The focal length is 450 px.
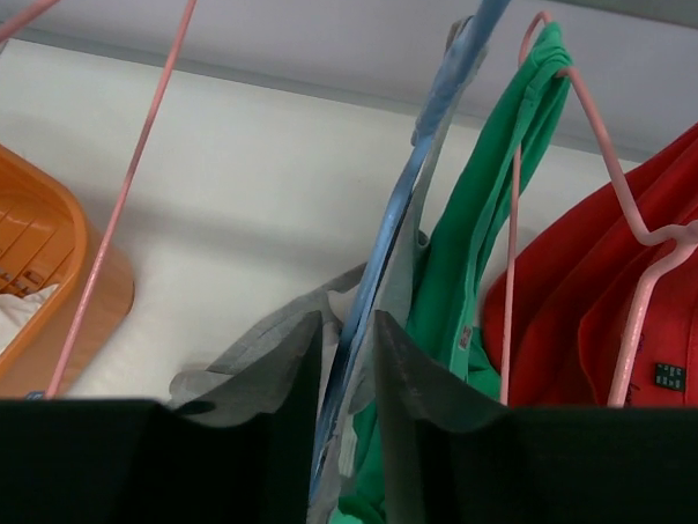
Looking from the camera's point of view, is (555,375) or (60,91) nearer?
(555,375)

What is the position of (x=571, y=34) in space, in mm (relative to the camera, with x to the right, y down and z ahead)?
(245, -250, 496)

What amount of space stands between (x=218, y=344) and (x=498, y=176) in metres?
0.376

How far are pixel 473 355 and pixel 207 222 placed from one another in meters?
0.359

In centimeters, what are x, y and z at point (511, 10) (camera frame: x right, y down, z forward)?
(17.5, -27.1, 48.8)

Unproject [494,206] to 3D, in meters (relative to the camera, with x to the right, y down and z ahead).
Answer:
(0.096, -0.036, 0.297)

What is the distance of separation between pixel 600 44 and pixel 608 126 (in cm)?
14.7

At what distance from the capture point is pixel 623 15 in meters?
0.465

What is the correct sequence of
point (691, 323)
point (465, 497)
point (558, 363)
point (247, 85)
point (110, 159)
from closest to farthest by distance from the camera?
1. point (465, 497)
2. point (691, 323)
3. point (558, 363)
4. point (110, 159)
5. point (247, 85)

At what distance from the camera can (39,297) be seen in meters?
0.491

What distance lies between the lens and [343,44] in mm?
576

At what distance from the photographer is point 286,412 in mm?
77

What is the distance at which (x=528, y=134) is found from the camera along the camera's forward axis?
27.3cm

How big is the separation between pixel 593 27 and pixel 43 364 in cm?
64.4

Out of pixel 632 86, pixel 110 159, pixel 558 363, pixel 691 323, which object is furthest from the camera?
pixel 110 159

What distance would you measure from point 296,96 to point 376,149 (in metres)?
0.140

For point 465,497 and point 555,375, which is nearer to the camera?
point 465,497

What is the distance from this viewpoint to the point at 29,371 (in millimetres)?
387

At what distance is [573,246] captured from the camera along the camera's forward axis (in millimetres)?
410

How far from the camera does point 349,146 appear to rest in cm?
61.9

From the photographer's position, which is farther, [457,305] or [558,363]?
[558,363]

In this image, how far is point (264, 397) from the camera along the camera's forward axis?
8.0 cm

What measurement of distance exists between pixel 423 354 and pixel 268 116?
0.585m
